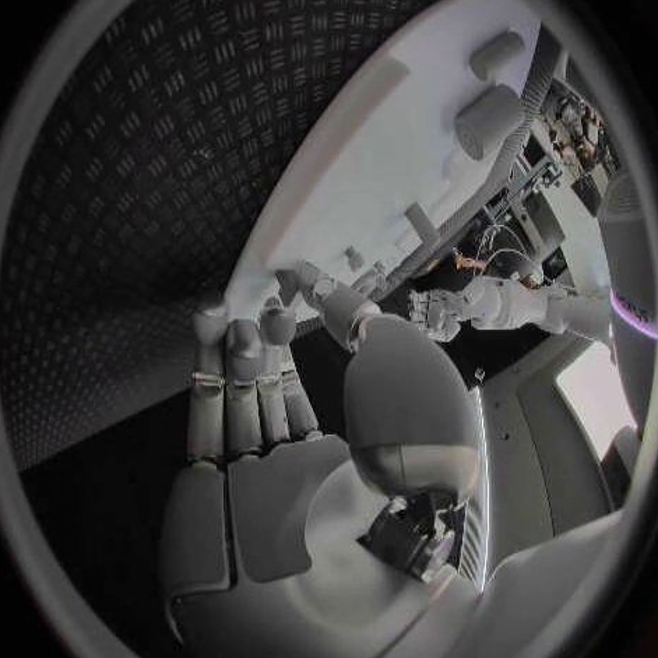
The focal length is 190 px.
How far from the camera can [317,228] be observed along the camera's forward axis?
0.341 feet

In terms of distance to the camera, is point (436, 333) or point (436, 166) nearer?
point (436, 166)

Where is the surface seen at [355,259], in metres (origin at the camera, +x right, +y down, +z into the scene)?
(0.021, -0.044, 0.145)

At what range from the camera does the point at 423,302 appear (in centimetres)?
45.9

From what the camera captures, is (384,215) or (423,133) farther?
(384,215)

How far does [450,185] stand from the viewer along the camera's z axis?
0.607 feet

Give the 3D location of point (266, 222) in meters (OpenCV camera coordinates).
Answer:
(-0.034, -0.046, 0.093)

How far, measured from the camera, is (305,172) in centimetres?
7.6

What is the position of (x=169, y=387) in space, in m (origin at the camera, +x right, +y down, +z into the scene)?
(-0.177, 0.053, 0.161)

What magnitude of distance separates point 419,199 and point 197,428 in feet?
0.71

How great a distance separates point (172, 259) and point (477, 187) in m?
0.46

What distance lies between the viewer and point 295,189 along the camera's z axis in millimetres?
81

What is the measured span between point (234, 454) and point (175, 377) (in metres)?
0.14

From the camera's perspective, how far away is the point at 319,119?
0.07 m

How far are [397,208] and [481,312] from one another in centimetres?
39.6

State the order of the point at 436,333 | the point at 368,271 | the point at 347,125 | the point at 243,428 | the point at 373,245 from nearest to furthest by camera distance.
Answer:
the point at 347,125 → the point at 243,428 → the point at 373,245 → the point at 368,271 → the point at 436,333

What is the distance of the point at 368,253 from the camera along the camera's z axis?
191mm

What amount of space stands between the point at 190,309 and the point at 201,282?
0.076 ft

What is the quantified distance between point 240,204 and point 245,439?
3.74 inches

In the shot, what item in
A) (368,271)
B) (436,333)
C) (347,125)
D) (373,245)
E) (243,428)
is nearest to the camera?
(347,125)

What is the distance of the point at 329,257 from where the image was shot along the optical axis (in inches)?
5.55

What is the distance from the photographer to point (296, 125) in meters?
0.07

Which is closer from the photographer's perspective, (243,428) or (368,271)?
(243,428)
